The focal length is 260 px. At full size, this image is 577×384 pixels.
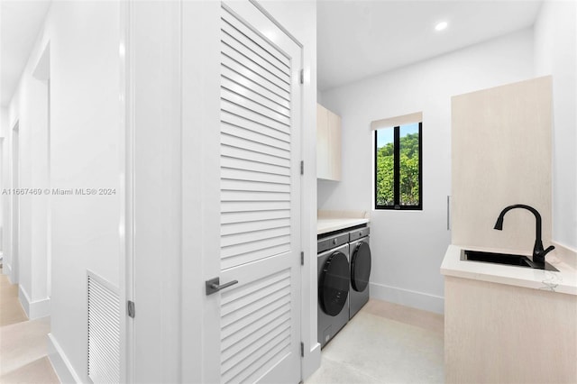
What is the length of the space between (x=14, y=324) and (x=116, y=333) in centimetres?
235

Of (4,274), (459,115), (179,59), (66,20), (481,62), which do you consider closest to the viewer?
(179,59)

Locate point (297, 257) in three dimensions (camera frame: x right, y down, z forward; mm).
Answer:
(58, 403, 1625)

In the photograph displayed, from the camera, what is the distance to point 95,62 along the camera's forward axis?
1270 millimetres

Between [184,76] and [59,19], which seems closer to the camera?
[184,76]

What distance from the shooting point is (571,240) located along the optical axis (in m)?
1.49

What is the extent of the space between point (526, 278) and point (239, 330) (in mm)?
1388

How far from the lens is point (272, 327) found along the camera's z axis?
4.68ft

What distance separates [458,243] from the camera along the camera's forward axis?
80.7 inches

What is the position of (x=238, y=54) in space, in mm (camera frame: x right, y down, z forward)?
(-232, -636, 1219)

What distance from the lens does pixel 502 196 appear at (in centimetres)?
189

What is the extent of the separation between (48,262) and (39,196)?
689 millimetres

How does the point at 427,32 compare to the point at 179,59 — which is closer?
the point at 179,59

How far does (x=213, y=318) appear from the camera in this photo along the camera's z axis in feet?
3.54

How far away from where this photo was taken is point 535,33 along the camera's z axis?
2.17 m

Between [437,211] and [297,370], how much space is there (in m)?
2.05

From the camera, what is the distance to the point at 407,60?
277cm

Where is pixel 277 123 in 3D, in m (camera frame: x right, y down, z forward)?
(-0.06, -0.38, 1.47)

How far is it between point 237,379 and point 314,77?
1810 mm

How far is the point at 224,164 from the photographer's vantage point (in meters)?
1.15

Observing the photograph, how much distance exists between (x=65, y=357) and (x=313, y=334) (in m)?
1.54

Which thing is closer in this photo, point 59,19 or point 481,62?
point 59,19

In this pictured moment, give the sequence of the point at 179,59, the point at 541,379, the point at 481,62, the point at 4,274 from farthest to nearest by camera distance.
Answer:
the point at 4,274 → the point at 481,62 → the point at 541,379 → the point at 179,59
